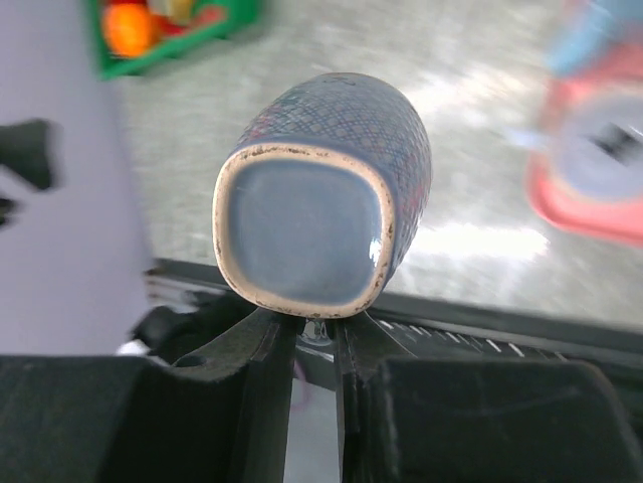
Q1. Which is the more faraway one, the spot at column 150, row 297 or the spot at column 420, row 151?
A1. the spot at column 150, row 297

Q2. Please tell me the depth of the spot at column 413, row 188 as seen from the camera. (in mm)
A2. 106 mm

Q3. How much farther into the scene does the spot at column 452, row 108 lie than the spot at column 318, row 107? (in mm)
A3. 254 mm

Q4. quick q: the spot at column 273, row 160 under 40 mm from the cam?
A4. no

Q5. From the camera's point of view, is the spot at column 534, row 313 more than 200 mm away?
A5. yes

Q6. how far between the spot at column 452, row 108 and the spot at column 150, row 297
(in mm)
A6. 753 mm

